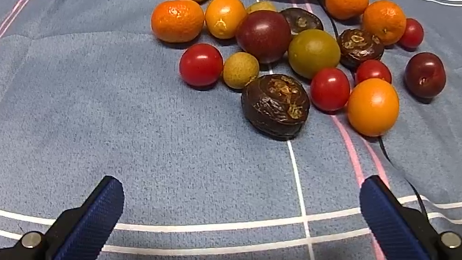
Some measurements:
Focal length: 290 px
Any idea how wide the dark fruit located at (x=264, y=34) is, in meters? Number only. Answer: 0.039
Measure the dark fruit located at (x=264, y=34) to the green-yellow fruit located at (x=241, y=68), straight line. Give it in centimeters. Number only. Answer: 3.2
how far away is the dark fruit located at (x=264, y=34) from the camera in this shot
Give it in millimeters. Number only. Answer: 202
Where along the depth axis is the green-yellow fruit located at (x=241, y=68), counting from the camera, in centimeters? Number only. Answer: 19.3
